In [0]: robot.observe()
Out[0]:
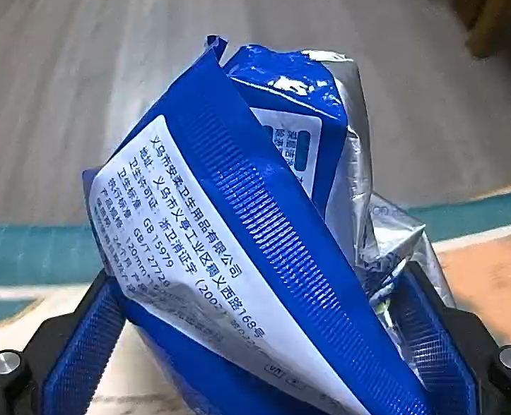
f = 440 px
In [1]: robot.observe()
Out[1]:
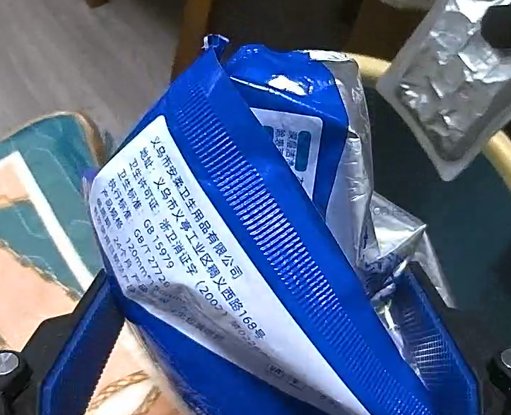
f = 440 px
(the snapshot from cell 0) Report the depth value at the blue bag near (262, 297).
80 millimeters
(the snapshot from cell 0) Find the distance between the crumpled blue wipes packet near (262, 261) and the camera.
80 millimeters
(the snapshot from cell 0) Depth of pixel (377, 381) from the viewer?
79 millimeters
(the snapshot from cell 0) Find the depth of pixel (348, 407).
79 millimeters
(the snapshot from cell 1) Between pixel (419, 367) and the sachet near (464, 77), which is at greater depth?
the sachet near (464, 77)
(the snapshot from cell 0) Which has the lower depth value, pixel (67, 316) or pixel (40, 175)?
pixel (67, 316)
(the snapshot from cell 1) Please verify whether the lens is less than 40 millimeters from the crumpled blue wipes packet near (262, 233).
no
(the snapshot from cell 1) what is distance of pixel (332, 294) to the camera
79 millimeters
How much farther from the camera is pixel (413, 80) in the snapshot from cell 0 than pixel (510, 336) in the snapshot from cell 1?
455 millimeters
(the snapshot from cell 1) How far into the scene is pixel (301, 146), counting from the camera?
95 millimeters
